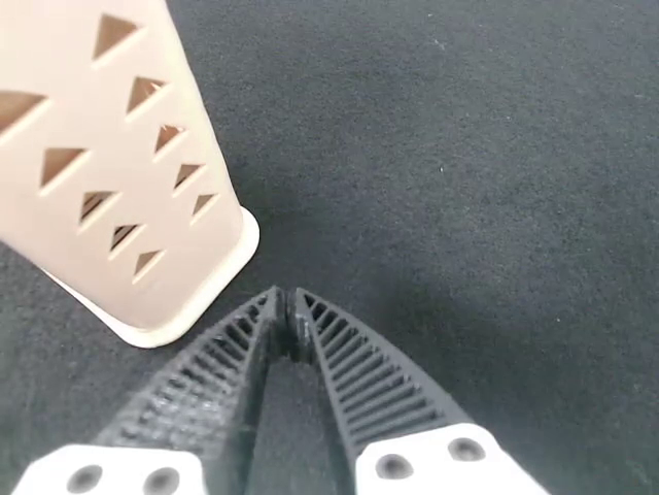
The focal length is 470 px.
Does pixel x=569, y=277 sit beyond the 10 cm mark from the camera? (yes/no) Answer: Yes
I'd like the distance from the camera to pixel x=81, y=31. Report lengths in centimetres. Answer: 9.4 cm
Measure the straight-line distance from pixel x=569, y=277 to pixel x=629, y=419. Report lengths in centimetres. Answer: 5.1 cm
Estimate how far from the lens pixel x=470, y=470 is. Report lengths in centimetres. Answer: 7.4 cm
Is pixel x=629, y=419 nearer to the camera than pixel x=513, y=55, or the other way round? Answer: Pixel x=629, y=419
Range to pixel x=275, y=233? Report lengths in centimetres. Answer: 19.7 cm
